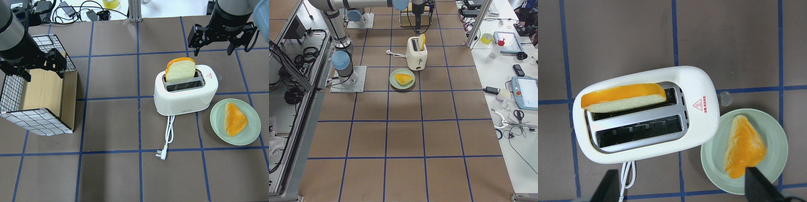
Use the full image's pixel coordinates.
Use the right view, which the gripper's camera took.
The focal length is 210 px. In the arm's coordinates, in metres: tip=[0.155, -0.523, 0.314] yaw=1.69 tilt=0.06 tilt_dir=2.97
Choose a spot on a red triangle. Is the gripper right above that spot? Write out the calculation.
Red triangle: pixel (699, 104)
Where the gripper would land: (671, 132)
Offset right in the image ~ 0.042 m
Offset up in the image ~ 0.042 m
Image right, in the arm's axes = (cos(yaw), sin(yaw)) = (cos(1.69), sin(1.69)) = (-0.119, 0.993)
Image up, in the arm's axes = (-sin(yaw), cos(yaw)) = (-0.993, -0.119)
Move = offset right * image right + offset up * image up = 0.042 * (-0.119, 0.993) + 0.042 * (-0.993, -0.119) = (-0.047, 0.037) m
Goal = tip + move = (0.155, -0.523) + (-0.047, 0.037) = (0.108, -0.486) m
Distance to move = sqrt((-0.047)**2 + 0.037**2) = 0.060 m
Lined up (within 0.02 m)? 0.060 >= 0.02, so no
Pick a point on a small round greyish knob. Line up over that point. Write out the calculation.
Small round greyish knob: pixel (725, 98)
Where the gripper would land: (671, 132)
Offset right in the image ~ 0.131 m
Offset up in the image ~ 0.044 m
Image right, in the arm's axes = (cos(yaw), sin(yaw)) = (cos(1.69), sin(1.69)) = (-0.119, 0.993)
Image up, in the arm's axes = (-sin(yaw), cos(yaw)) = (-0.993, -0.119)
Move = offset right * image right + offset up * image up = 0.131 * (-0.119, 0.993) + 0.044 * (-0.993, -0.119) = (-0.059, 0.125) m
Goal = tip + move = (0.155, -0.523) + (-0.059, 0.125) = (0.096, -0.398) m
Distance to move = sqrt((-0.059)**2 + 0.125**2) = 0.138 m
Already lined up (within 0.02 m)? 0.138 >= 0.02, so no
